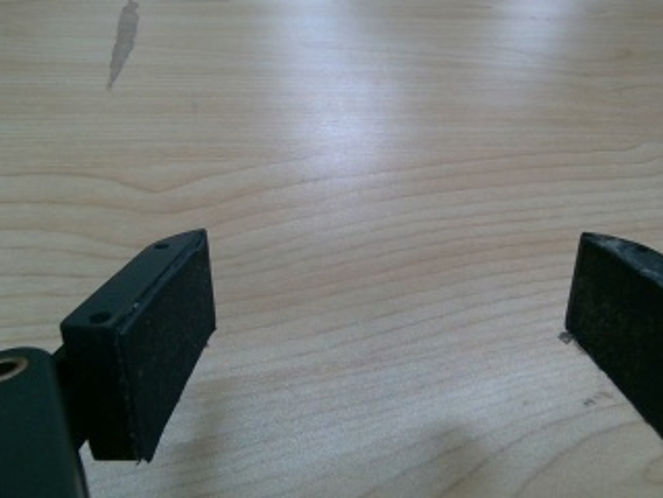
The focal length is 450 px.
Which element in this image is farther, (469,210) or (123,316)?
(469,210)

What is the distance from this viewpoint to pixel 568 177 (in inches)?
7.50

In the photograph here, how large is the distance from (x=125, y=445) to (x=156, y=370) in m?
0.011

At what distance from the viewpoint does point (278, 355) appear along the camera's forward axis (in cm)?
12.4

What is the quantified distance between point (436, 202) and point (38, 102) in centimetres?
16.3

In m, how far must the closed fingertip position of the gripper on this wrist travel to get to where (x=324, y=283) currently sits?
0.035

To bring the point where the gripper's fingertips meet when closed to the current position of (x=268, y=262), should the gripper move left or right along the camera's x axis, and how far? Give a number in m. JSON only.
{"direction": "left", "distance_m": 0.034}

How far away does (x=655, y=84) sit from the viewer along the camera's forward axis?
10.20 inches

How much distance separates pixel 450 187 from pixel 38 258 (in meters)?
0.144

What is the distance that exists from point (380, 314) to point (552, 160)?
119 millimetres

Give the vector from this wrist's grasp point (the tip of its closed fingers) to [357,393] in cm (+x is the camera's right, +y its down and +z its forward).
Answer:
(-0.7, 3.6, 0.9)

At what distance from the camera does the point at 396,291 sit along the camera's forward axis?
0.142m

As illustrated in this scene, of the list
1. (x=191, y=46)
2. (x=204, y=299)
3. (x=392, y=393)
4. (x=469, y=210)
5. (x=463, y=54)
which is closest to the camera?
(x=204, y=299)

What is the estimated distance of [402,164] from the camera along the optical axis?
0.601ft

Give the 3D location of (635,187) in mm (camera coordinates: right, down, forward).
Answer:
(133, -27, 192)

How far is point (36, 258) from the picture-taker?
5.36 inches

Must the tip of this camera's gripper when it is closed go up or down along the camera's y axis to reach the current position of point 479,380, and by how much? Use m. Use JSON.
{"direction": "down", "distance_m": 0.035}

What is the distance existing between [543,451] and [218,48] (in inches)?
8.62

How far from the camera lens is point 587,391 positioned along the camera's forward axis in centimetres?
12.7

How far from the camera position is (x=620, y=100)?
24.1 cm

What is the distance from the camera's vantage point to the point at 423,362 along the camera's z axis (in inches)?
5.02

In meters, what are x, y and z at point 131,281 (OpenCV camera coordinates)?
(-0.033, 0.005, 0.074)

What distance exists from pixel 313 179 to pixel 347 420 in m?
0.091

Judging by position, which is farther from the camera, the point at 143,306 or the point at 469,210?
the point at 469,210

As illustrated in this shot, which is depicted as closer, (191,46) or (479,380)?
(479,380)

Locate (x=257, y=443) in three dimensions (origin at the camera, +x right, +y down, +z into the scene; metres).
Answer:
(-0.018, 0.047, 0.109)

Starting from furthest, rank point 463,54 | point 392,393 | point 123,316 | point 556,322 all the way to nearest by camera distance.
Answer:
point 463,54 → point 556,322 → point 392,393 → point 123,316
